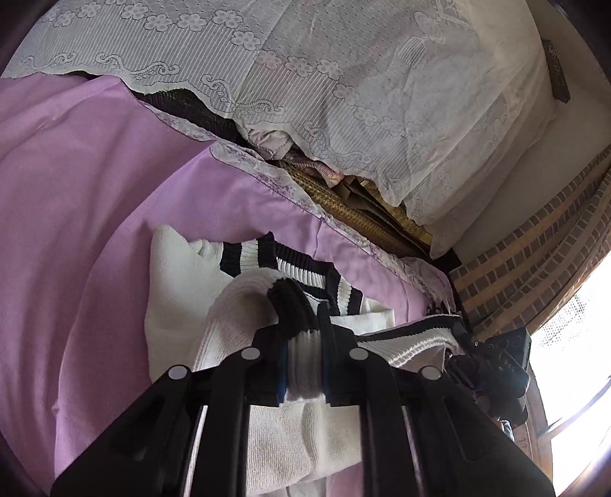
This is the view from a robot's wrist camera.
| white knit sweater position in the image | <175, 291> |
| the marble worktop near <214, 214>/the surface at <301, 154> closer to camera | not visible |
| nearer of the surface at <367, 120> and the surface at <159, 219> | the surface at <159, 219> |
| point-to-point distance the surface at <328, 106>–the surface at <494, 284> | 29.5 in |
